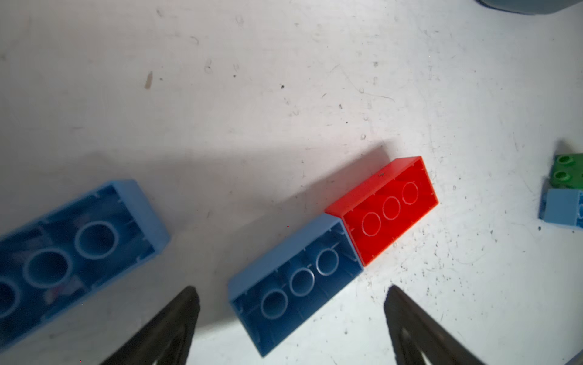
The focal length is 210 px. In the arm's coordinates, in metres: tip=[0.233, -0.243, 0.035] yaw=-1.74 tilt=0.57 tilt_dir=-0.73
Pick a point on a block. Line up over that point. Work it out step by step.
Block: at (290, 282)
Spot straight below the gripper: (286, 292)
Error right in the image ≈ 0.001 m
Error up in the image ≈ 0.004 m
Image right, in the arm's axes = (cos(yaw), sin(yaw)) = (cos(-1.74), sin(-1.74)) = (-0.168, -0.986)
Image up, in the arm's axes = (-sin(yaw), cos(yaw)) = (0.986, -0.168)
Move = error right × image right + error up × image up = 0.001 × (-0.168, -0.986) + 0.004 × (0.986, -0.168) = (0.004, -0.002) m
Goal = tip + move = (0.233, -0.243) + (0.004, -0.002) = (0.237, -0.245) m
Distance to move = √(0.004² + (-0.002)²) = 0.004 m
Lined up before moving (within 0.02 m)? 0.004 < 0.02, so yes
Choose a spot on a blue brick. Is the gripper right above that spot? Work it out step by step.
Blue brick: at (77, 247)
Spot straight below the gripper: (286, 292)
Error right in the image ≈ -0.079 m
Error up in the image ≈ 0.027 m
Image right, in the arm's axes = (cos(yaw), sin(yaw)) = (cos(-1.74), sin(-1.74)) = (-0.168, -0.986)
Image up, in the arm's axes = (-sin(yaw), cos(yaw)) = (0.986, -0.168)
Move = error right × image right + error up × image up = -0.079 × (-0.168, -0.986) + 0.027 × (0.986, -0.168) = (0.040, 0.073) m
Goal = tip + move = (0.233, -0.243) + (0.040, 0.073) = (0.273, -0.170) m
Distance to move = √(0.040² + 0.073²) = 0.083 m
Lined up (within 0.02 m)? 0.083 ≥ 0.02, so no
